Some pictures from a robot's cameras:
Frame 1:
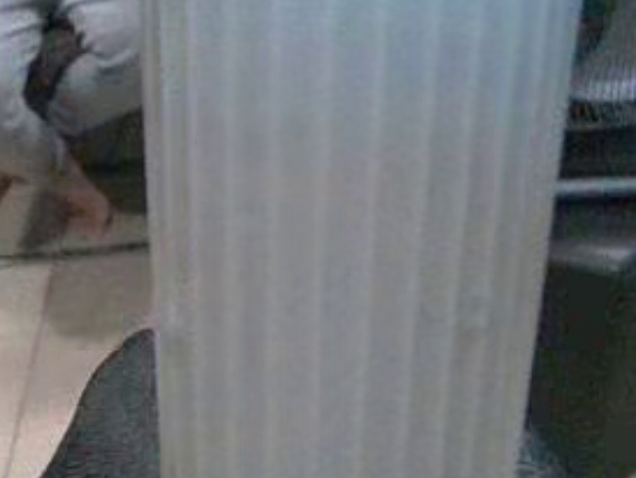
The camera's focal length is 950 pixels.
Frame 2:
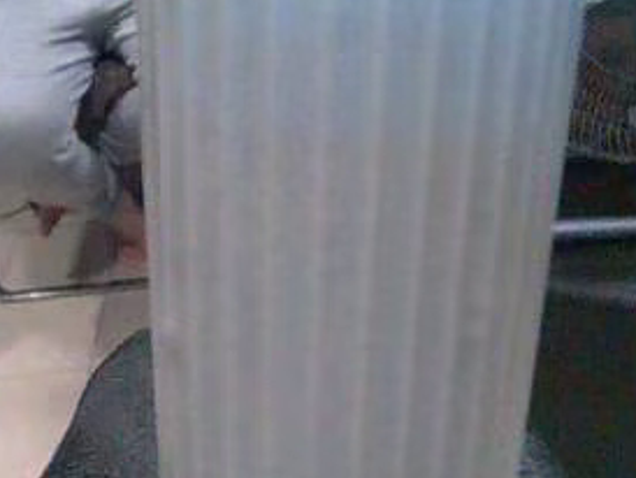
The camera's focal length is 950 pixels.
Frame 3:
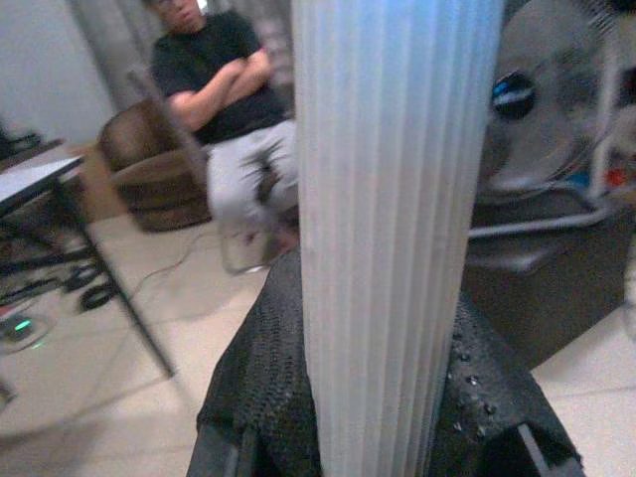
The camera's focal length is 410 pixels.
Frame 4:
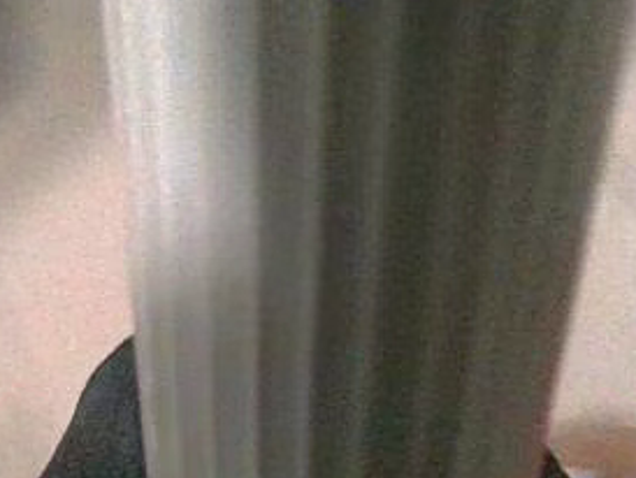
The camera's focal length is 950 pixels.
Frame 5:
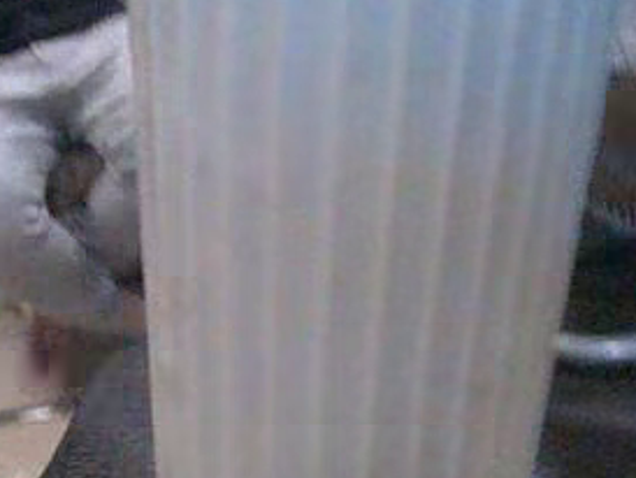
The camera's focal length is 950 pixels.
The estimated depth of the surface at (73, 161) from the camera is 1214 mm.
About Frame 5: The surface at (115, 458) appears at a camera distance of 68 mm.
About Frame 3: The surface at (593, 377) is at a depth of 887 mm.
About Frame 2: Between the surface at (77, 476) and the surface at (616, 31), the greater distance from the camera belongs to the surface at (616, 31).
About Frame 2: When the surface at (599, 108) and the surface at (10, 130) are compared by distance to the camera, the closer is the surface at (599, 108).
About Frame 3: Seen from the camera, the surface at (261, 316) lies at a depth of 67 mm.
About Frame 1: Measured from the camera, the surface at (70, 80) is 1426 mm away.
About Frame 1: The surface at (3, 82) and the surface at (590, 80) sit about 787 mm from each other.
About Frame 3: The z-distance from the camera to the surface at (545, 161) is 884 mm.
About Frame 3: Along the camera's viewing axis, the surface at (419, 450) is 61 mm out.
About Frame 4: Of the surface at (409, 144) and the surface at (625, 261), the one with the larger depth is the surface at (625, 261).
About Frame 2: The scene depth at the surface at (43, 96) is 1315 mm.
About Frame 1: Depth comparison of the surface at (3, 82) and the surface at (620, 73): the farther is the surface at (3, 82).
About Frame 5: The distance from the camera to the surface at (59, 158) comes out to 1210 mm.
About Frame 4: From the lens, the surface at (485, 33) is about 51 mm away.
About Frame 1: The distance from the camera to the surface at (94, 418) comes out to 70 mm.
